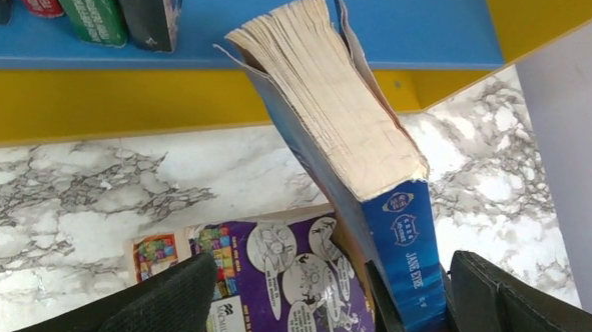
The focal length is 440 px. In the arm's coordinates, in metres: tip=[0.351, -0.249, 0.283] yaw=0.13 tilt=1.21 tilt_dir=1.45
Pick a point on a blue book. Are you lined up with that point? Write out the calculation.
Blue book: at (346, 131)
Where the gripper would land, going straight down: (163, 296)
Offset right in the image ≈ -0.001 m
Offset up in the image ≈ 0.045 m
Image right, in the arm's axes = (cos(yaw), sin(yaw)) = (cos(0.13), sin(0.13)) = (0.992, 0.130)
Image up, in the arm's axes = (-sin(yaw), cos(yaw)) = (-0.130, 0.992)
Move = offset right × image right + offset up × image up = -0.001 × (0.992, 0.130) + 0.045 × (-0.130, 0.992) = (-0.007, 0.045) m
New position = tip + move = (0.351, -0.249) + (-0.007, 0.045) = (0.344, -0.204) m
Distance to move = √((-0.007)² + 0.045²) = 0.046 m
Lined up (within 0.02 m)? 0.046 ≥ 0.02, so no
